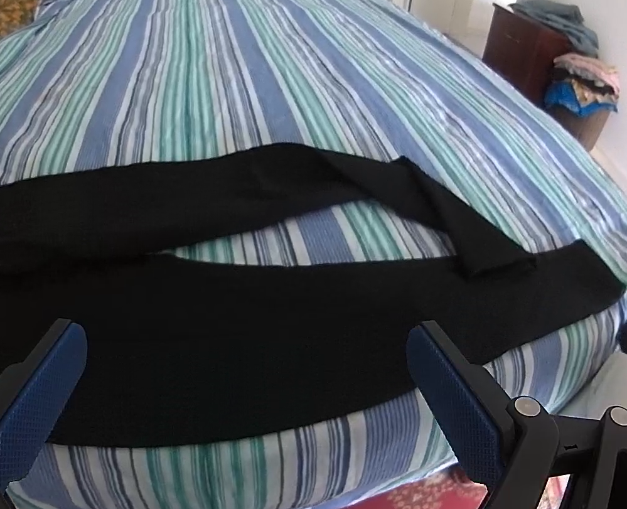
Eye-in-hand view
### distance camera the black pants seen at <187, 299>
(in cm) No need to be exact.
38 cm.

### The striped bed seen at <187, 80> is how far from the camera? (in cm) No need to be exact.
72 cm.

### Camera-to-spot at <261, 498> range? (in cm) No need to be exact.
29 cm.

